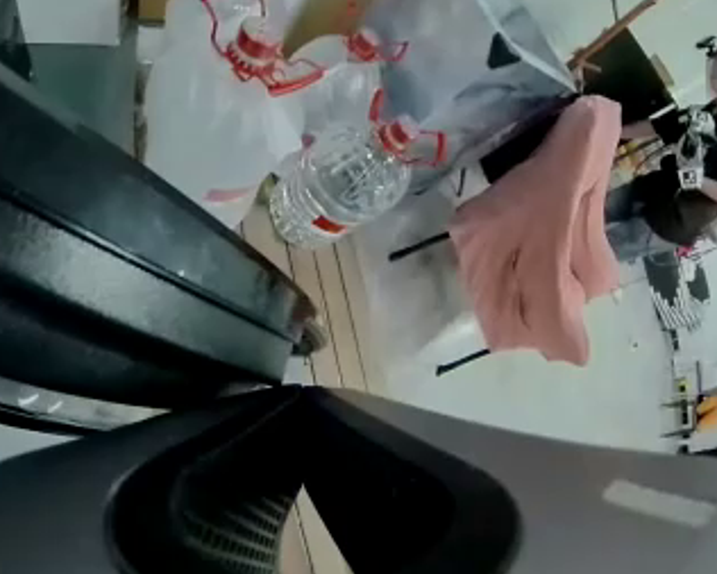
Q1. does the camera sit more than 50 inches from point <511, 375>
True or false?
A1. true

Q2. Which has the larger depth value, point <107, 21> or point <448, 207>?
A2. point <448, 207>

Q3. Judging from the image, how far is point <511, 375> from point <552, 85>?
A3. 50.9 inches

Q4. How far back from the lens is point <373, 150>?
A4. 26.0 inches

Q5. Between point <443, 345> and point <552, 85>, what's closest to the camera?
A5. point <552, 85>

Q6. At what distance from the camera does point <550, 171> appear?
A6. 33.6 inches

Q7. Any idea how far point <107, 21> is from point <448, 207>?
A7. 58.6 inches

